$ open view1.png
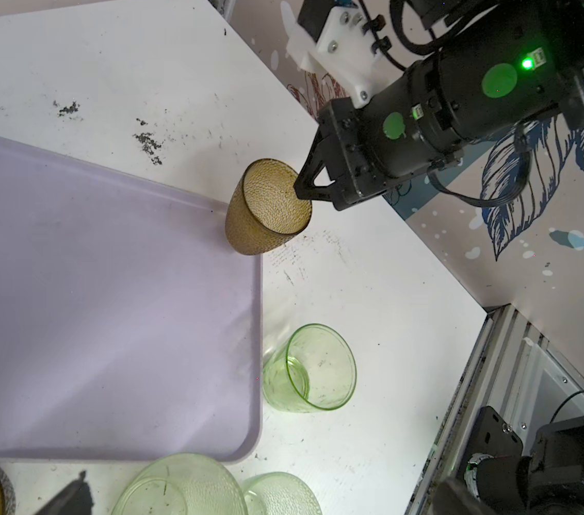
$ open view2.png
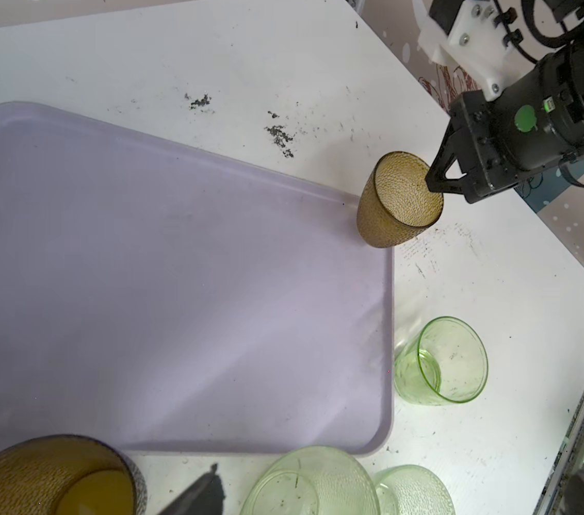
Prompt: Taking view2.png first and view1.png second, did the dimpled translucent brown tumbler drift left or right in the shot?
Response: left

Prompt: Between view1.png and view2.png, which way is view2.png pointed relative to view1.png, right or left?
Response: left

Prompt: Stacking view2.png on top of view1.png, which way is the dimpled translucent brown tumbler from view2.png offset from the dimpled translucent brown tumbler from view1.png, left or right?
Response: right

